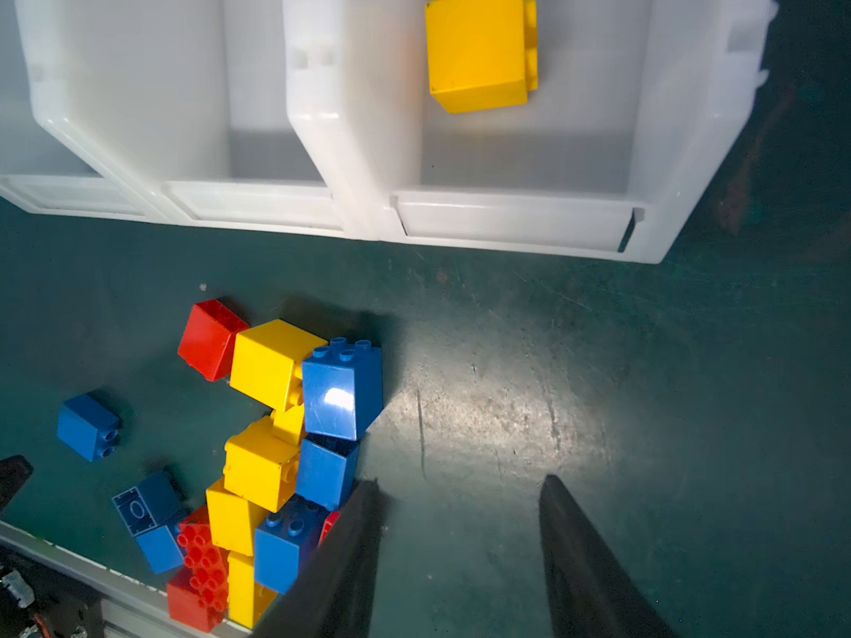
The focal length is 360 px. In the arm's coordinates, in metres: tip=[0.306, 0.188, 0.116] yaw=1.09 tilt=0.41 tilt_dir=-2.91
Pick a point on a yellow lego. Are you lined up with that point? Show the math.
Yellow lego: at (483, 34)
Spot straight below the gripper: (499, 364)
Gap right in the picture ≈ -0.005 m
Gap up in the picture ≈ 0.136 m
Picture right, in the arm's axes = (cos(yaw), sin(yaw)) = (cos(1.09), sin(1.09)) = (0.462, 0.887)
Picture up, in the arm's axes = (-sin(yaw), cos(yaw)) = (-0.887, 0.462)
Move = gap right * picture right + gap up * picture up = -0.005 * (0.462, 0.887) + 0.136 * (-0.887, 0.462) = (-0.123, 0.058) m
New position = tip + move = (0.306, 0.188) + (-0.123, 0.058) = (0.183, 0.246) m
Distance to move = sqrt((-0.123)^2 + 0.058^2) = 0.136 m
Lined up (within 0.02 m)? 0.136 >= 0.02, so no
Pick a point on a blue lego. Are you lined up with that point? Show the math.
Blue lego: at (341, 373)
Spot straight below the gripper: (499, 364)
Gap right in the picture ≈ -0.077 m
Gap up in the picture ≈ -0.001 m
Picture right, in the arm's axes = (cos(yaw), sin(yaw)) = (cos(1.09), sin(1.09)) = (0.462, 0.887)
Picture up, in the arm's axes = (-sin(yaw), cos(yaw)) = (-0.887, 0.462)
Move = gap right * picture right + gap up * picture up = -0.077 * (0.462, 0.887) + (-0.001) * (-0.887, 0.462) = (-0.035, -0.069) m
New position = tip + move = (0.306, 0.188) + (-0.035, -0.069) = (0.271, 0.119) m
Distance to move = sqrt((-0.035)^2 + (-0.069)^2) = 0.077 m
Lined up (within 0.02 m)? 0.077 >= 0.02, so no
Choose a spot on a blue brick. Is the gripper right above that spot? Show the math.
Blue brick: at (288, 532)
Spot straight below the gripper: (499, 364)
Gap right in the picture ≈ -0.124 m
Gap up in the picture ≈ -0.104 m
Picture right, in the arm's axes = (cos(yaw), sin(yaw)) = (cos(1.09), sin(1.09)) = (0.462, 0.887)
Picture up, in the arm's axes = (-sin(yaw), cos(yaw)) = (-0.887, 0.462)
Move = gap right * picture right + gap up * picture up = -0.124 * (0.462, 0.887) + (-0.104) * (-0.887, 0.462) = (0.035, -0.158) m
New position = tip + move = (0.306, 0.188) + (0.035, -0.158) = (0.341, 0.030) m
Distance to move = sqrt(0.035^2 + (-0.158)^2) = 0.162 m
Lined up (within 0.02 m)? 0.162 >= 0.02, so no
